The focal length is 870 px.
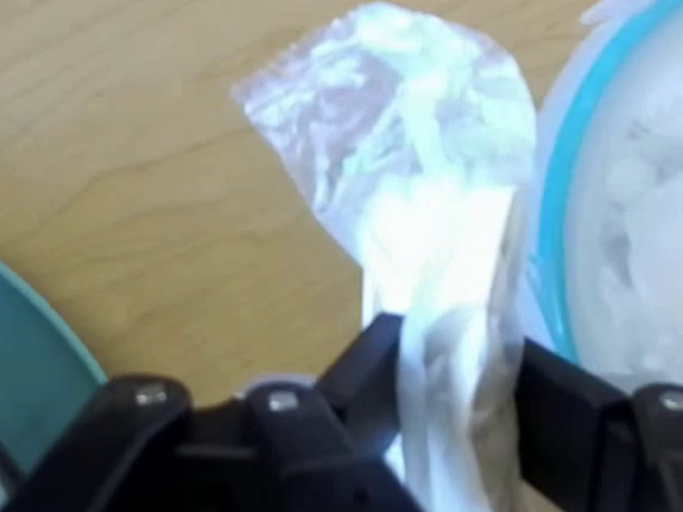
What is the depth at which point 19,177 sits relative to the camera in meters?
0.249

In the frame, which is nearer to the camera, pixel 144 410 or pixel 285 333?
pixel 144 410

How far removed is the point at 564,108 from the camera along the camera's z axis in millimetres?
205

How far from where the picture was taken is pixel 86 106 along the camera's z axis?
0.839 ft

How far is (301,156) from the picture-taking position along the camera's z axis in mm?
186

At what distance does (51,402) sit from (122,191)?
0.214 ft

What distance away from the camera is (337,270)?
273 mm

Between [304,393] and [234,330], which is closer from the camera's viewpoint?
[304,393]

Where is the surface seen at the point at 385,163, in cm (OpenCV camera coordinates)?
(0.8, -1.8, 17.2)

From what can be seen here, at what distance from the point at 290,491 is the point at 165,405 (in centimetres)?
2.5

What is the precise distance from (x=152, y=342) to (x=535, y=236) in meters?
0.120

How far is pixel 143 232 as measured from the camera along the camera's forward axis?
258mm

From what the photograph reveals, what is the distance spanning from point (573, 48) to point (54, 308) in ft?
0.611

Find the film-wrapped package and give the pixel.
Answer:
(443, 223)

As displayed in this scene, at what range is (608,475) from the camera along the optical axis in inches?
4.07

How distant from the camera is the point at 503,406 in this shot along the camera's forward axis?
141mm

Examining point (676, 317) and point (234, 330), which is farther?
point (234, 330)

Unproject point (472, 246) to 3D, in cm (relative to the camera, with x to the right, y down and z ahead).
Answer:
(2.2, -0.2, 15.2)
